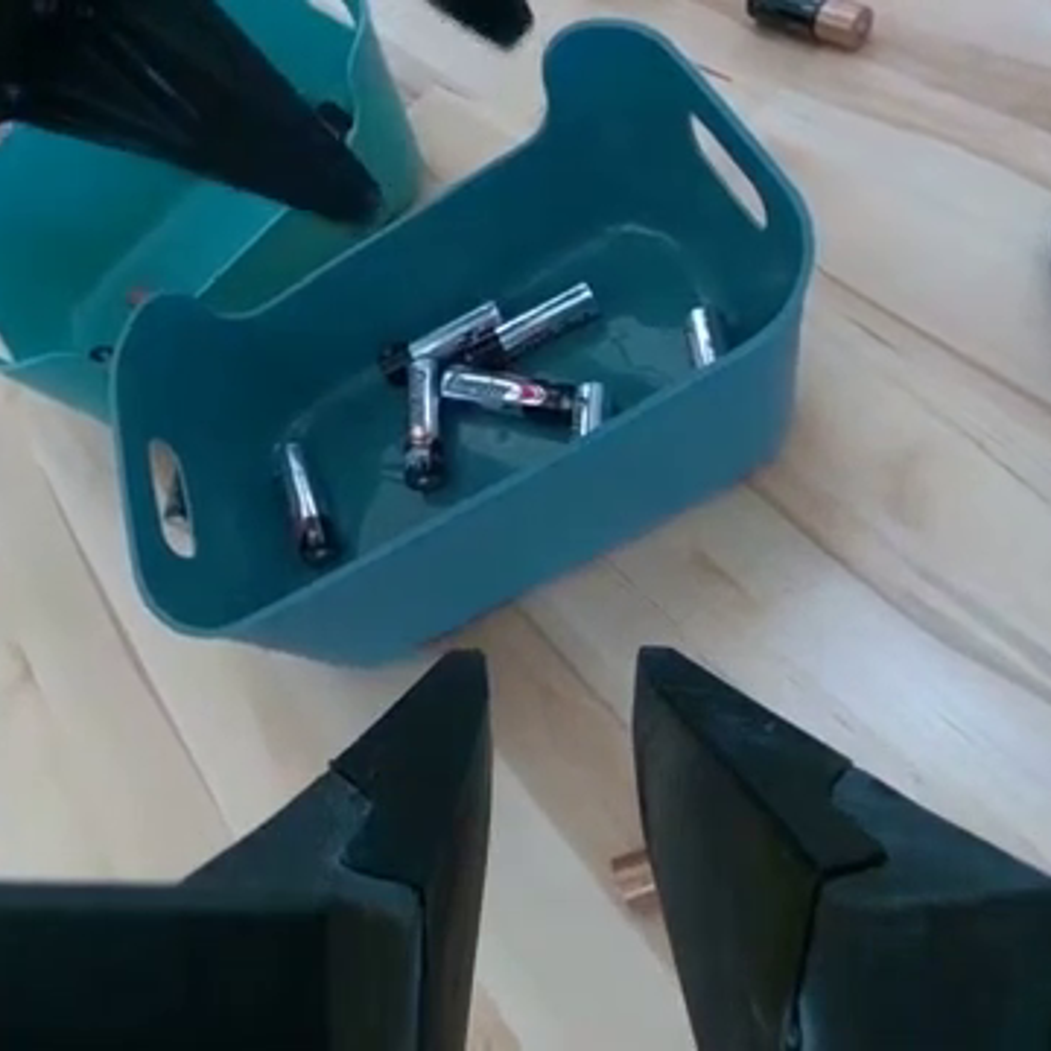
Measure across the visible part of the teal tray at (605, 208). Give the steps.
True size ≈ 20.3 cm
Edges: (141, 589), (780, 172)
Size in the image = √((780 - 141)² + (589 - 172)²) = 763 px
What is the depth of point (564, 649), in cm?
29.3
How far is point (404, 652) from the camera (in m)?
0.305
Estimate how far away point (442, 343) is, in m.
0.345
